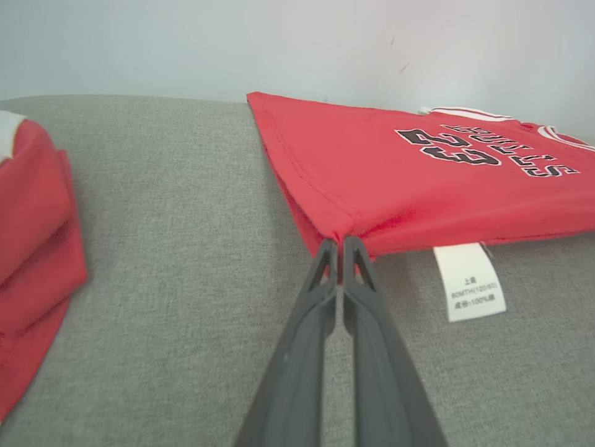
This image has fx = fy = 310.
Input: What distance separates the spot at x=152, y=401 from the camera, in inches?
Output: 5.2 in.
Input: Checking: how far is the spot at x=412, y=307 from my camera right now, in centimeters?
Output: 16.4 cm.
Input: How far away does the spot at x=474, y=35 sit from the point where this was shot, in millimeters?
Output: 430 mm.
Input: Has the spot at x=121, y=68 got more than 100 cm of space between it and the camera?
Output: Nope.
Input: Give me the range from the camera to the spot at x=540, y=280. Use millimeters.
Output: 182 mm.
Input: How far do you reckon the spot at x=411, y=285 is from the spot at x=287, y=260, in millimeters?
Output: 74 mm.
